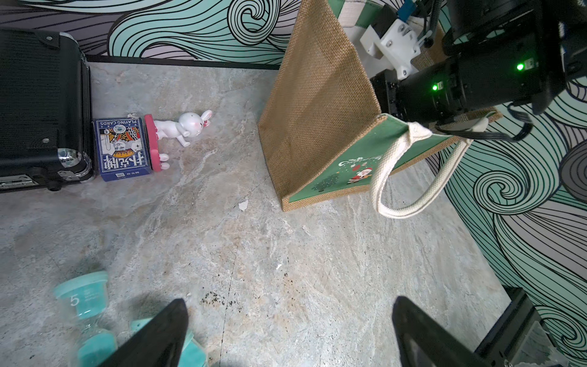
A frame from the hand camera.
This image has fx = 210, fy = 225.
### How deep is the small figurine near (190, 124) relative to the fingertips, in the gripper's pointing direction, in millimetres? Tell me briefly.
283 mm.

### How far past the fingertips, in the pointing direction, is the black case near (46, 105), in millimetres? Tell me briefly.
203 mm or so.

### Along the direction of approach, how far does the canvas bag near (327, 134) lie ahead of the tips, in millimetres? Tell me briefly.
Something like 189 mm.

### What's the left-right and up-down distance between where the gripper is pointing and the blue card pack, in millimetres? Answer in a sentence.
250 mm left and 13 mm up should do it.

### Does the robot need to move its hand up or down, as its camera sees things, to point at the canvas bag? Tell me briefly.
Up, in the camera frame.

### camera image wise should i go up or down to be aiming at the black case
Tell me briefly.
Up, in the image.

